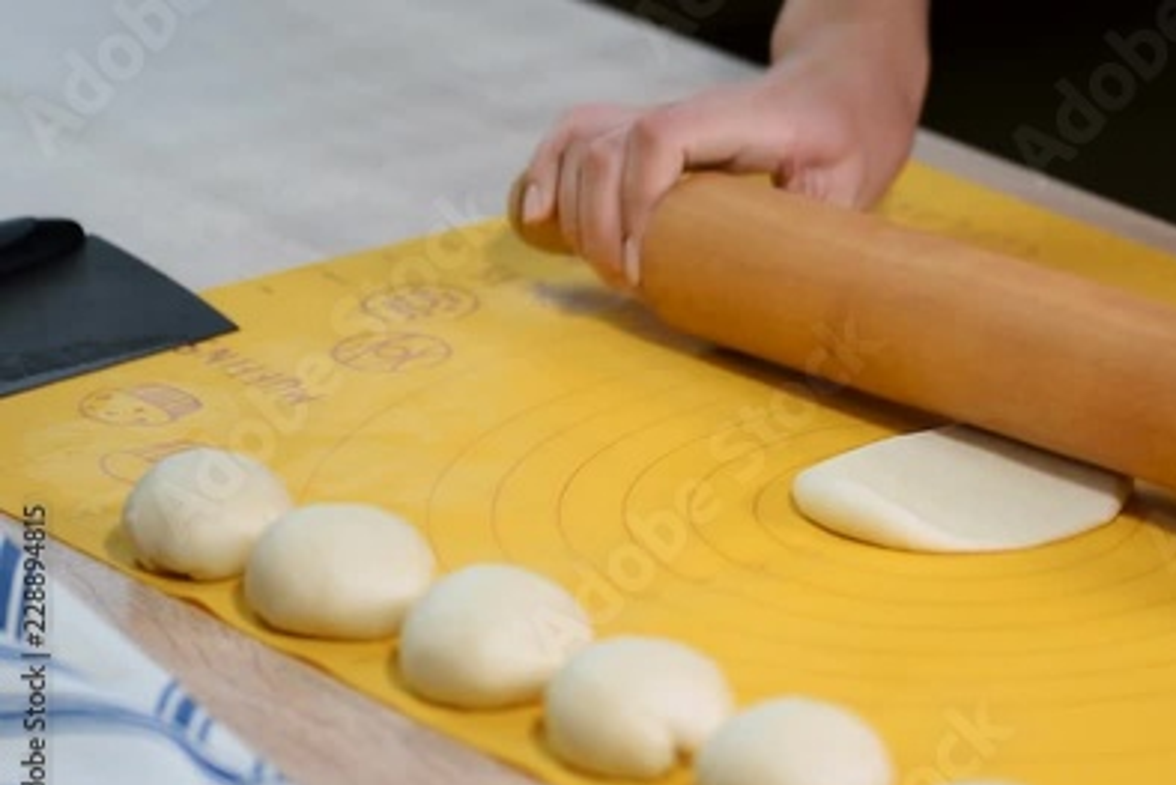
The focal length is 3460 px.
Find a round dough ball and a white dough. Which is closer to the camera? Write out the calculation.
Round dough ball: at (490, 637), depth ≈ 113.8 cm
White dough: at (956, 493), depth ≈ 128.7 cm
Comparison: 113.8 < 128.7
Closer: round dough ball
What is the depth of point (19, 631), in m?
1.11
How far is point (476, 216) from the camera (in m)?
1.55
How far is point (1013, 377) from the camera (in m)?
1.30
